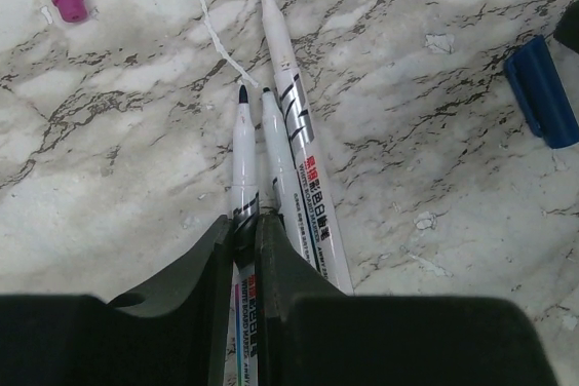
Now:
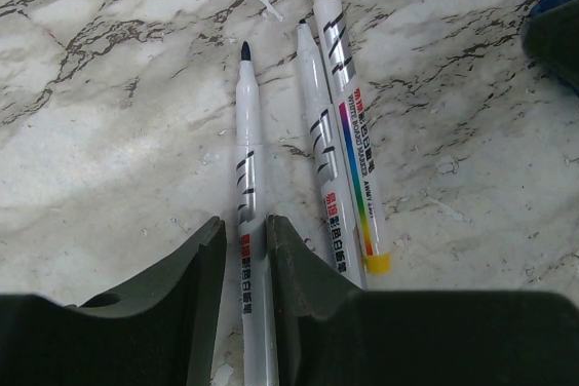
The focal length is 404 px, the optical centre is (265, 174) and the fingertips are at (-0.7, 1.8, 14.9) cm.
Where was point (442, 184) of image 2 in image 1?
[422, 239]
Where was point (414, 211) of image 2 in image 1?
[395, 268]
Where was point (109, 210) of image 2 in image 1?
[92, 276]
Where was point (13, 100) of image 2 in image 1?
out of view
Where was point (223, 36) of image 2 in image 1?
[200, 103]
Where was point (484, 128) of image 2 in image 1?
[460, 184]
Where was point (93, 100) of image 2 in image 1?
[76, 168]
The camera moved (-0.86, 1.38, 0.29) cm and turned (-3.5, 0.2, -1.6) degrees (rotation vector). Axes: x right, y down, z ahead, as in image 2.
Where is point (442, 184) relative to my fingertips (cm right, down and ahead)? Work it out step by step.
Match in image 1: (422, 239)
Lens distortion: small
Corrected for the turn = (422, 239) rotated by (3.5, -0.2, 1.6) degrees = (418, 218)
Parallax in y = 218 − 184 = 34 px
Pixels from centre = 218 − 174 = 44 px
Depth = (focal length × move down − pixels from centre × move ahead) / parallax = (404 × 1.38 − 44 × 0.29) / 34 = (557.52 − 12.76) / 34 = 544.76 / 34 = 16.0 cm
Right of the camera = (x − centre x) × depth / focal length = (442 − 265) × 16.0 / 404 = 7.0 cm
Down from the camera = (y − centre y) × depth / focal length = (184 − 174) × 16.0 / 404 = 0.4 cm
Offset = (right, down, depth) − fingertips = (7.0, 0.4, 16.0) − (-0.7, 1.8, 14.9) = (7.7, -1.4, 1.1) cm
Between the fingers? no
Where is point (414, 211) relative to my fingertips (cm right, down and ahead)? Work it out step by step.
Match in image 1: (395, 268)
Lens distortion: small
Corrected for the turn = (395, 268) rotated by (3.5, -0.2, 1.6) degrees = (390, 246)
Parallax in y = 246 − 211 = 35 px
Pixels from centre = 246 − 174 = 72 px
Depth = (focal length × move down − pixels from centre × move ahead) / parallax = (404 × 1.38 − 72 × 0.29) / 35 = (557.52 − 20.88) / 35 = 536.64 / 35 = 15.3 cm
Right of the camera = (x − centre x) × depth / focal length = (414 − 265) × 15.3 / 404 = 5.6 cm
Down from the camera = (y − centre y) × depth / focal length = (211 − 174) × 15.3 / 404 = 1.4 cm
Offset = (right, down, depth) − fingertips = (5.6, 1.4, 15.3) − (-0.7, 1.8, 14.9) = (6.3, -0.4, 0.4) cm
Between the fingers? no
